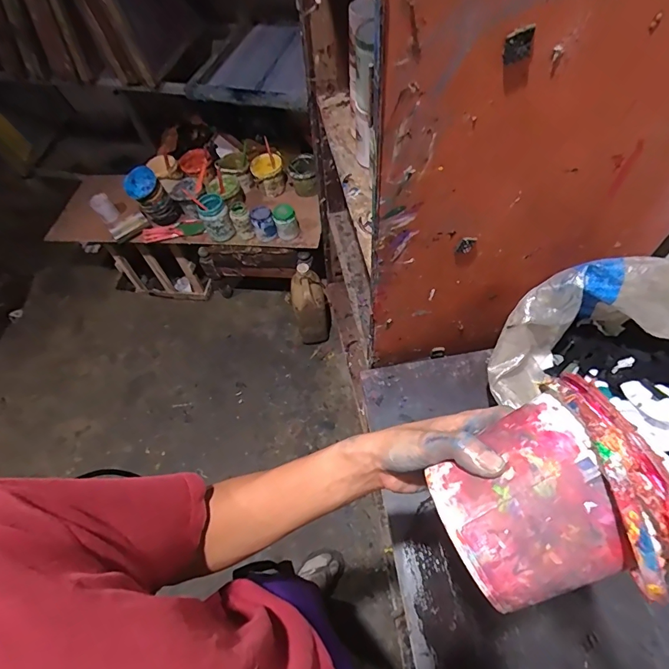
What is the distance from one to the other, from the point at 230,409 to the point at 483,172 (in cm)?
143.7

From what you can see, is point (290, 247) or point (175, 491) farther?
point (290, 247)

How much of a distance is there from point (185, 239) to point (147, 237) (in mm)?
204

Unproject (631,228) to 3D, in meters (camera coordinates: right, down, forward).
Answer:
(0.471, -0.167, 0.662)

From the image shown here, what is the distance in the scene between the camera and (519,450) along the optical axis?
0.269 m

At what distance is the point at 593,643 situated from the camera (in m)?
0.582

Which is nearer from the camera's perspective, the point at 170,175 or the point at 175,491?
the point at 175,491

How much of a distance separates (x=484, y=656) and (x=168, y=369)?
1.618 m

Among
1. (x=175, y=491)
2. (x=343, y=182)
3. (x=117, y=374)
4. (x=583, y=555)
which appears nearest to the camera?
(x=583, y=555)

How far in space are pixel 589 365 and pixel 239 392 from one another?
4.384ft

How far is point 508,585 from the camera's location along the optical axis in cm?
25.5

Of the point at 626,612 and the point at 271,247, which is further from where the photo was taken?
the point at 271,247

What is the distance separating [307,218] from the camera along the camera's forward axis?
163.1 centimetres

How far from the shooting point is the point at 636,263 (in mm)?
584

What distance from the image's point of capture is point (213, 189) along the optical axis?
1.743 m

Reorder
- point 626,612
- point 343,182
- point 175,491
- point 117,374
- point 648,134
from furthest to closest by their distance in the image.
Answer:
point 117,374
point 343,182
point 626,612
point 648,134
point 175,491

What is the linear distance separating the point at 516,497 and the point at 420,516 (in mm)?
470

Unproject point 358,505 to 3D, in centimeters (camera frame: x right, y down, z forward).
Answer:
(8.3, 58.9, 143.8)

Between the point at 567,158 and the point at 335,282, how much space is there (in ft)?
4.586

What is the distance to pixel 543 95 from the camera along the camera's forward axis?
17.43 inches

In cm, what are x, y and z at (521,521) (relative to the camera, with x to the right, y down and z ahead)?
(11.3, 11.3, 25.2)

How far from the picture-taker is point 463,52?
0.392m

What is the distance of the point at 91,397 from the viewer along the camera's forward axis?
1.841 metres
